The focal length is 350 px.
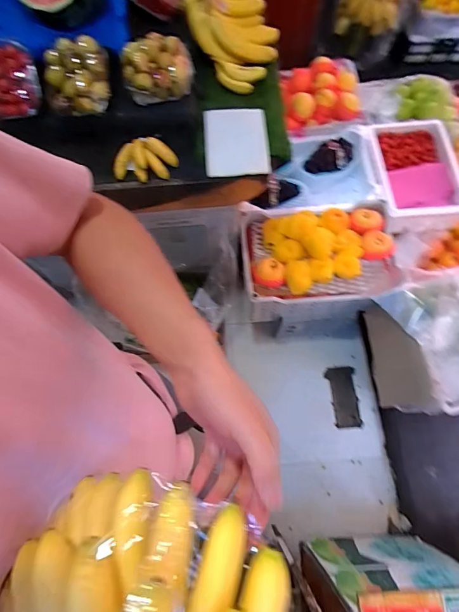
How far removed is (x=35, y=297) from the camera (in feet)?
0.961

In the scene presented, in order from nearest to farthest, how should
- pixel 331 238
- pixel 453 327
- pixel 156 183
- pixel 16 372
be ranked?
pixel 16 372 → pixel 156 183 → pixel 453 327 → pixel 331 238

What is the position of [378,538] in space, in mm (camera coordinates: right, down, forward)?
(520, 816, 1228)

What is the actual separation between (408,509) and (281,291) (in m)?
0.951

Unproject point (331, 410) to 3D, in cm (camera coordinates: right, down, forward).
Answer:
(42.3, 43.1, 144.9)

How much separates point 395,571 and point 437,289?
0.801 m

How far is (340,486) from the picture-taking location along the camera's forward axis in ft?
4.375

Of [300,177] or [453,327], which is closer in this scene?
[453,327]

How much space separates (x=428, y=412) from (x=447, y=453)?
0.176 meters

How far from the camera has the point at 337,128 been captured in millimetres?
1339

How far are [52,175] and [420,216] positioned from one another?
1261 millimetres

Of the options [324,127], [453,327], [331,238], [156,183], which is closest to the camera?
[156,183]

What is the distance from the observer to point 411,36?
1.817 meters

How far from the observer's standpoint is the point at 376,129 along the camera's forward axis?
1.330 metres

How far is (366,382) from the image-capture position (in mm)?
1500

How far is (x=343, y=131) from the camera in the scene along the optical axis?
4.394ft

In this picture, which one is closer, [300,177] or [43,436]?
[43,436]

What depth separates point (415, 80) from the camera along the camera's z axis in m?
1.539

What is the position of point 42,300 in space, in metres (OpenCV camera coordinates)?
(-0.160, -0.005, 0.301)

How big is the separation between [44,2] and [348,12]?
61.02 inches

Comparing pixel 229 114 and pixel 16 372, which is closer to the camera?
pixel 16 372

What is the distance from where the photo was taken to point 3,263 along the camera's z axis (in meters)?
0.264

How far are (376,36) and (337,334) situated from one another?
154.8 centimetres
